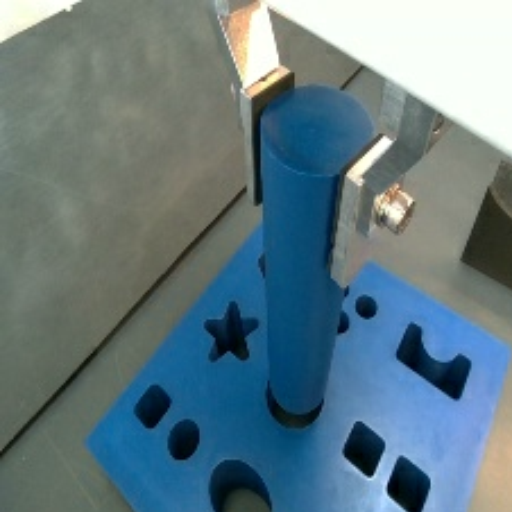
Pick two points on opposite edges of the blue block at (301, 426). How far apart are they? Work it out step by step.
Physical span ≈ 24.2 cm
Edge pixels: (137, 378), (474, 477)
Span in the image = √((474 - 137)² + (477 - 378)²) = 351 px
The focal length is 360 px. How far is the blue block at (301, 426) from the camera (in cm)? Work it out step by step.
Depth = focal length · physical span / span in the image = 360 · 24.2 / 351 = 24.8 cm
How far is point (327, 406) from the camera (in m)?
0.25
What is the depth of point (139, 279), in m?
0.37
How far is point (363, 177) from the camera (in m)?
0.11
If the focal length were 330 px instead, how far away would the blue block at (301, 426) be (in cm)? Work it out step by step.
Depth = focal length · physical span / span in the image = 330 · 24.2 / 351 = 22.8 cm
